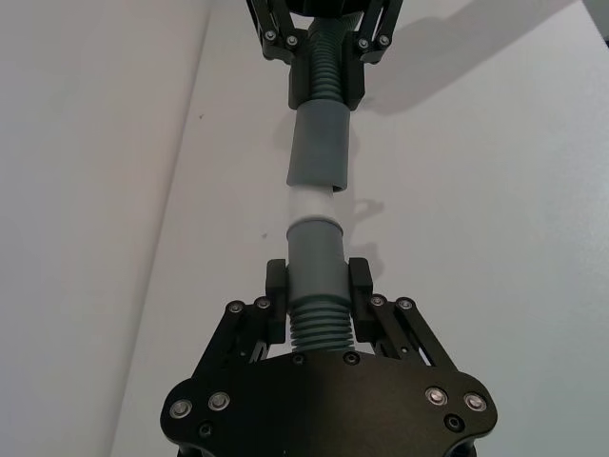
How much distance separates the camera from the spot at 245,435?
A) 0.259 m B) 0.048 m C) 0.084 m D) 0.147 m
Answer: C
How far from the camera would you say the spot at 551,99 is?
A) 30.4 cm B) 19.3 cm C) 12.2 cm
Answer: A
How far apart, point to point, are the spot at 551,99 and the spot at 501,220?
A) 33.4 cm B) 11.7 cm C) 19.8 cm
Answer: B
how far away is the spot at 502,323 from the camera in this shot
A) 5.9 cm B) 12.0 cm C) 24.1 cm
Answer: C
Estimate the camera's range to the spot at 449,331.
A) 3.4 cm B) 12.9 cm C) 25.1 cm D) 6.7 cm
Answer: C
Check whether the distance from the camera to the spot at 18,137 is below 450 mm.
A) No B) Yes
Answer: B
